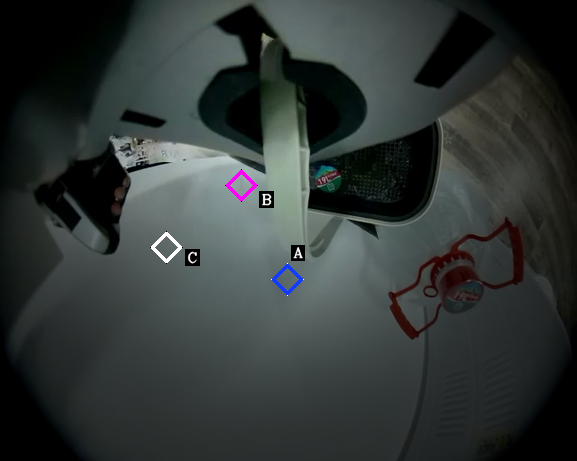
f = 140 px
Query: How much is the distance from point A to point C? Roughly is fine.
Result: about 265 millimetres
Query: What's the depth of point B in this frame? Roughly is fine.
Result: about 519 millimetres
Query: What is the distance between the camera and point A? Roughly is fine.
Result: about 261 millimetres
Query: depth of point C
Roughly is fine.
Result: about 231 millimetres
